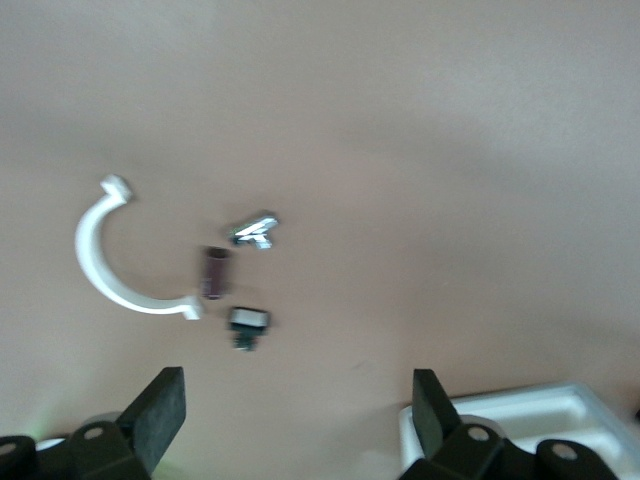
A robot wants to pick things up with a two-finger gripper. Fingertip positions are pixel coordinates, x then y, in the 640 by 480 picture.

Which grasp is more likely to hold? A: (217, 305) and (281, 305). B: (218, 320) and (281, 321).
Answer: B

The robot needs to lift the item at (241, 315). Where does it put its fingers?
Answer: [[226, 328], [274, 327]]

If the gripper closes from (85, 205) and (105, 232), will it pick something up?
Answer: Yes

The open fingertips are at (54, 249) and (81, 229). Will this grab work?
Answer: No

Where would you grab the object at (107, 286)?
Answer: [[88, 281], [121, 266]]

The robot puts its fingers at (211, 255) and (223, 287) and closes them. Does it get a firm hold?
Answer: No

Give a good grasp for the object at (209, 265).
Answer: [[198, 269], [235, 274]]

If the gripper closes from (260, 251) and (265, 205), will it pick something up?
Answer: Yes

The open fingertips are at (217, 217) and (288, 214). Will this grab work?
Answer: No

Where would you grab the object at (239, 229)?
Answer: [[252, 250], [254, 205]]

